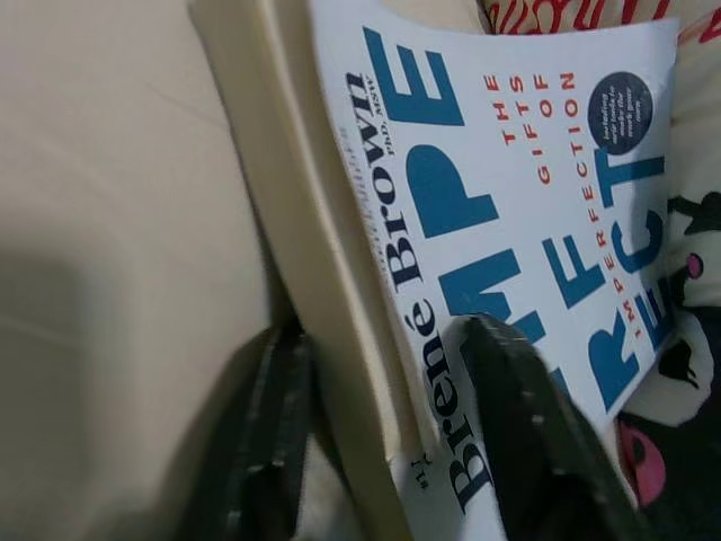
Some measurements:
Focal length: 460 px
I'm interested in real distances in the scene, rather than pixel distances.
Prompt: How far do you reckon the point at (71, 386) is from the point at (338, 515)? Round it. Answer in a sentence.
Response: It's about 6 centimetres.

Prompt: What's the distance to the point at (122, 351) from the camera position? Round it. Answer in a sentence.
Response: That's 8 centimetres.

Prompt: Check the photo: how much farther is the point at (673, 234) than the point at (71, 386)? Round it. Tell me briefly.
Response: Around 13 centimetres deeper.

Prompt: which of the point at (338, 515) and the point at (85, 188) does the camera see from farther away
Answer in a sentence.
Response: The point at (338, 515) is farther.

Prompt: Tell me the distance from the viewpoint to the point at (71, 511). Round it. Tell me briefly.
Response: 7 centimetres or so.

